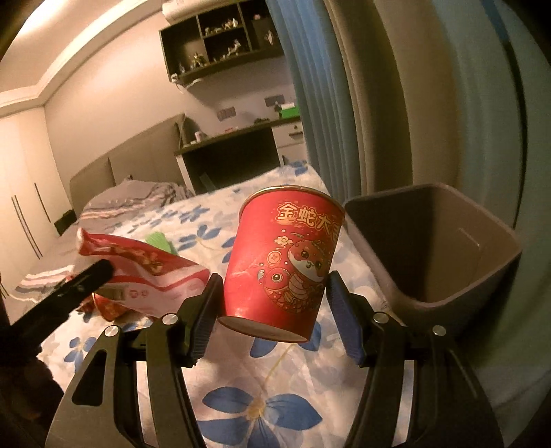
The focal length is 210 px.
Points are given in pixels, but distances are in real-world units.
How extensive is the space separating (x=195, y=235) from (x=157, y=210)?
36.9 cm

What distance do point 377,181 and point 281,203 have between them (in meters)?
0.402

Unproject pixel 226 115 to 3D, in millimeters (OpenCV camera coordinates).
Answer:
(-431, -999, 1732)

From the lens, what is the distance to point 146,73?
1.394 metres

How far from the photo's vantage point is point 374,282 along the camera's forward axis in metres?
0.212

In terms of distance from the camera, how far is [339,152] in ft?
2.116

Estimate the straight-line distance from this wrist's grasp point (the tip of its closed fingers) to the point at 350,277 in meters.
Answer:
0.146

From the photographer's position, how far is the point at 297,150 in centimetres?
137.1

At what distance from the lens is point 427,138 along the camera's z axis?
11.48 inches

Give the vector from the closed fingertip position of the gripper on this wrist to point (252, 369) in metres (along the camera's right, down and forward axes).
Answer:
(-0.021, 0.103, 0.042)

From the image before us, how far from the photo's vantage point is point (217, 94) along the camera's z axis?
5.311 ft

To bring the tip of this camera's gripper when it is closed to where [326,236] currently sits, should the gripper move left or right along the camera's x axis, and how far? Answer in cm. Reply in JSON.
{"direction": "right", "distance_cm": 2.8}

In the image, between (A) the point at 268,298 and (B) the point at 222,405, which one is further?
(B) the point at 222,405

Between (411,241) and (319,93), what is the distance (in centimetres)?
63.9

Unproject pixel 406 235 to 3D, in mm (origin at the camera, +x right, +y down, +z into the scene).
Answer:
(254, 19, 351)

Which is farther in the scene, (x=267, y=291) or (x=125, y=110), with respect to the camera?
(x=125, y=110)

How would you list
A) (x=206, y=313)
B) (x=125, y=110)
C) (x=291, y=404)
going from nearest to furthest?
1. (x=206, y=313)
2. (x=291, y=404)
3. (x=125, y=110)

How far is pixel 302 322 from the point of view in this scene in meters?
0.093

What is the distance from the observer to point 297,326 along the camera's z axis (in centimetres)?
9.1

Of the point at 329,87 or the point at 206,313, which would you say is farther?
the point at 329,87

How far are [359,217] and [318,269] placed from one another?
0.258m

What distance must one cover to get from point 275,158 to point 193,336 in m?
1.487

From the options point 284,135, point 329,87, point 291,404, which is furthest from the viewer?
point 284,135

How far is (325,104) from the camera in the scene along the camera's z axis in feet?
2.068

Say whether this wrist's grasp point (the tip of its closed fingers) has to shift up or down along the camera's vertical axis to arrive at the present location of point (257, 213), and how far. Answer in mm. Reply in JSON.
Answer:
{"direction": "up", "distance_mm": 43}

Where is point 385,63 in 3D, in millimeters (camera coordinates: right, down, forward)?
(220, -319, 286)

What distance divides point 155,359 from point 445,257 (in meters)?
0.444
